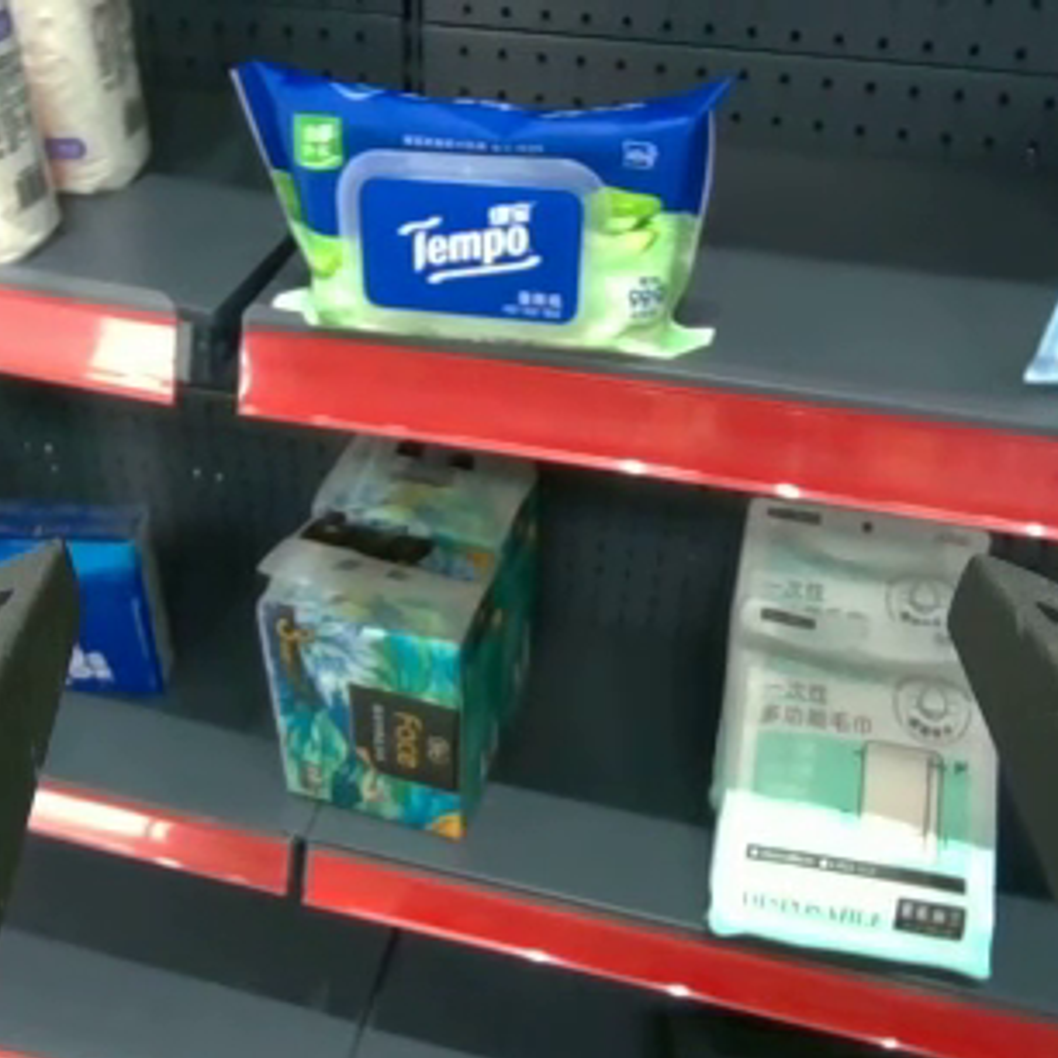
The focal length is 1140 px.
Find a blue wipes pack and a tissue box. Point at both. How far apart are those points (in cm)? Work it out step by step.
Blue wipes pack: at (496, 223), depth ≈ 47.3 cm
Tissue box: at (382, 627), depth ≈ 67.6 cm
Offset in the image plane ≈ 17.5 cm
Depth offset = 67.6 - 47.3 = 20.3 cm
Total distance = √(offset in the image plane² + depth offset²) = √(17.5² + 20.3²) = 26.8 cm
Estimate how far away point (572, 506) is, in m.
0.893
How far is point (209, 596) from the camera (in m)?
0.961
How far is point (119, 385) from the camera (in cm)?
53.8
